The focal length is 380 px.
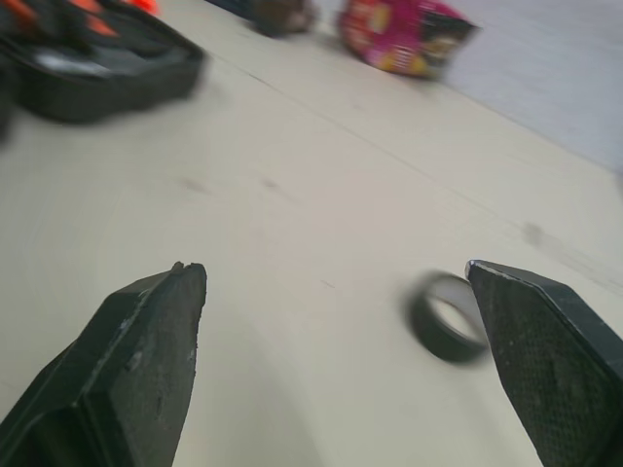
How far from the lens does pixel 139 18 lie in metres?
0.326

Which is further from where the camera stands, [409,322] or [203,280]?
[409,322]

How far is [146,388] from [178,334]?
0.017 meters

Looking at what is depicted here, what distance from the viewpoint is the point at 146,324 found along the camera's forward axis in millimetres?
63

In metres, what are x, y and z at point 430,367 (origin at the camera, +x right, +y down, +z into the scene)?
(0.055, 0.061, 0.175)

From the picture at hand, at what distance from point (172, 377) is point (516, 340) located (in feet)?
0.228

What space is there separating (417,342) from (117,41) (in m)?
0.283

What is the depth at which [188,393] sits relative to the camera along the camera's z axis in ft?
0.275

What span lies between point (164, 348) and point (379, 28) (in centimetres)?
60.5

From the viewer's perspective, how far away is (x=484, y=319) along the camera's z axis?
0.305ft

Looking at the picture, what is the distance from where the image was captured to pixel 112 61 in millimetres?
251

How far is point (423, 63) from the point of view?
22.88 inches

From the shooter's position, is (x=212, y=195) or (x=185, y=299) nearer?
(x=185, y=299)

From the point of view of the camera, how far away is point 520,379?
0.076m

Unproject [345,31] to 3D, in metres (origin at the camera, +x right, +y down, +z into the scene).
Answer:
(0.055, -0.324, 0.605)

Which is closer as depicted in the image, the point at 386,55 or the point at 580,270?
the point at 580,270

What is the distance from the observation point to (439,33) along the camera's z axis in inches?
21.47
